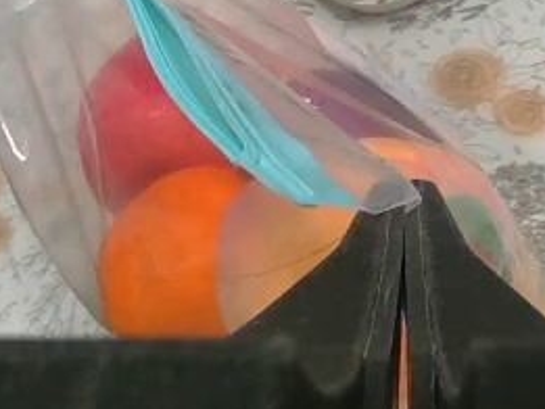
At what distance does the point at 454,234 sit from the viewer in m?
0.11

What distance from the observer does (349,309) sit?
0.294 ft

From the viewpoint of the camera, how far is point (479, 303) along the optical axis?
0.09 metres

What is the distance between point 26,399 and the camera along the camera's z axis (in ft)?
0.12

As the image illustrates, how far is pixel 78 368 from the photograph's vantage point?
1.45 inches

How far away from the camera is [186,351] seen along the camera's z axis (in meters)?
0.04

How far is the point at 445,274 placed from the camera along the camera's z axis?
9.8 centimetres

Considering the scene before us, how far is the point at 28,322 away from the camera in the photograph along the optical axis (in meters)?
0.46

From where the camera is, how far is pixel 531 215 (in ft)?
1.20
